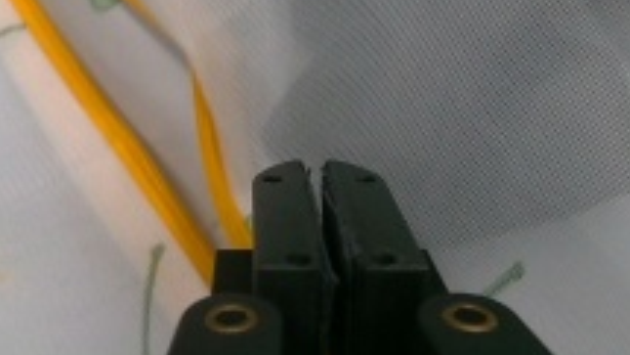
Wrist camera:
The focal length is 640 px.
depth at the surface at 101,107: 15.0 cm
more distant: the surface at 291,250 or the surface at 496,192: The surface at 496,192
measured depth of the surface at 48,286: 13.2 cm
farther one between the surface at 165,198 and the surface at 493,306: The surface at 165,198
